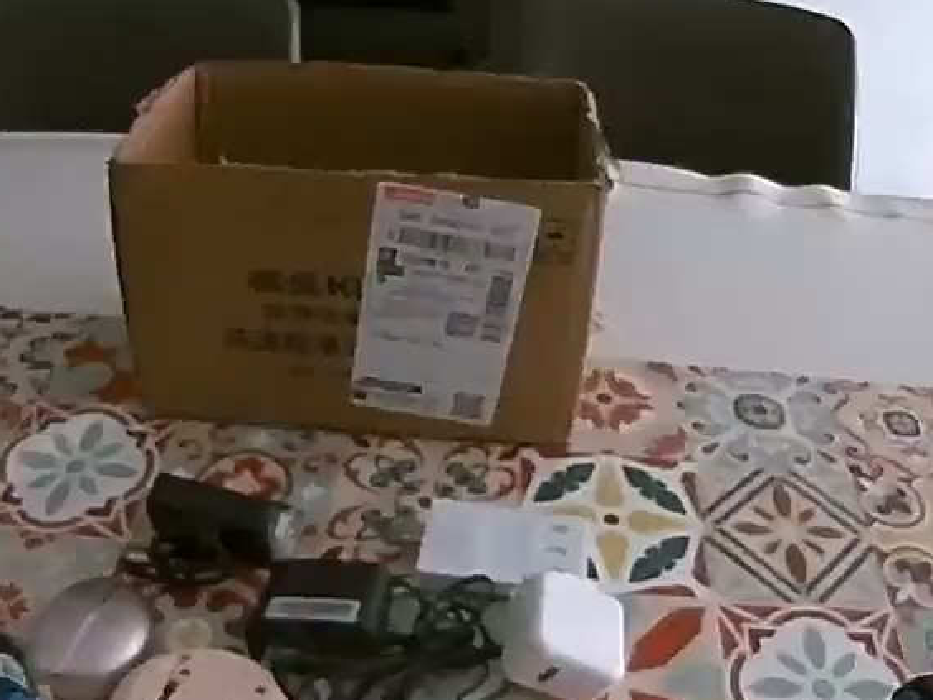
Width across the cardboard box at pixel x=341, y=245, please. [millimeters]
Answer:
234
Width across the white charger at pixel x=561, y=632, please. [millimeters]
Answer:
50
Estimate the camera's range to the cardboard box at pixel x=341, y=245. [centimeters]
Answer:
47.2
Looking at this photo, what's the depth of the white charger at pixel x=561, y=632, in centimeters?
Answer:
39.2
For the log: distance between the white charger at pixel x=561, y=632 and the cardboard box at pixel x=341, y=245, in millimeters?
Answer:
205
